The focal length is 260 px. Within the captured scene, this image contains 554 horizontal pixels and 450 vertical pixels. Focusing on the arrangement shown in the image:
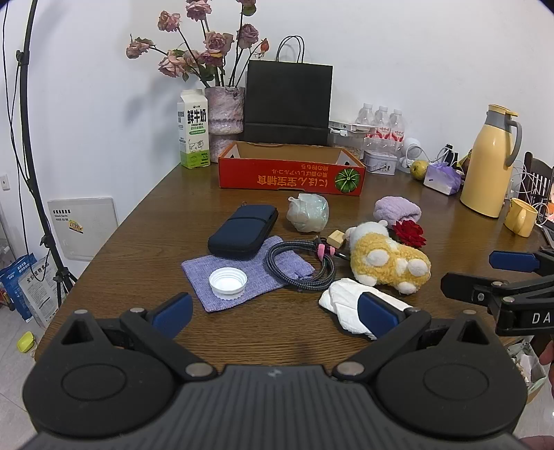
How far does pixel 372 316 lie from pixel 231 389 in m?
0.087

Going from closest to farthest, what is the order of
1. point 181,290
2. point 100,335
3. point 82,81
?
point 100,335 → point 181,290 → point 82,81

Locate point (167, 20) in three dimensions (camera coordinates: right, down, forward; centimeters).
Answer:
(-28.7, -55.9, 47.0)

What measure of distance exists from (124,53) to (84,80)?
8.04 inches

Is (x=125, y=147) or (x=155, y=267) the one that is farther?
(x=125, y=147)

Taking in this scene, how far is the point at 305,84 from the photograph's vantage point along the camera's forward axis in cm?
66.7

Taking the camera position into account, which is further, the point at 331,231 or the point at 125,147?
the point at 125,147

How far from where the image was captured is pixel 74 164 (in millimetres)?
815

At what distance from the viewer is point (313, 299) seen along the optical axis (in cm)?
27.9

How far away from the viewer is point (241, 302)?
10.44 inches

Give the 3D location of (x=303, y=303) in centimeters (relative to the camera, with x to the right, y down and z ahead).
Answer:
(3.0, 7.9, 27.2)

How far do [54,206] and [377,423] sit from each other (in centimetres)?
135.6

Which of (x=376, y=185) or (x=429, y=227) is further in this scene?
(x=376, y=185)

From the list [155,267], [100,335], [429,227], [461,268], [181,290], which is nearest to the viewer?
[100,335]

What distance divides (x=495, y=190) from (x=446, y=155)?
0.413 metres

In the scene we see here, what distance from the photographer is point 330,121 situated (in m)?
0.784

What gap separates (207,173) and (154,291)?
455mm

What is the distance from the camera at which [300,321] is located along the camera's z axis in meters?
0.250

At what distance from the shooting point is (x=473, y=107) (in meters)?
0.779

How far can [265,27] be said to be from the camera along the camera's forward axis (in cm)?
65.6

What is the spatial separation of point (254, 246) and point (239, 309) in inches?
3.59

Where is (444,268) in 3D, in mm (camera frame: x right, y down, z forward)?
(262, 58, 336)

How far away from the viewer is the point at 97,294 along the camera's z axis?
0.829ft
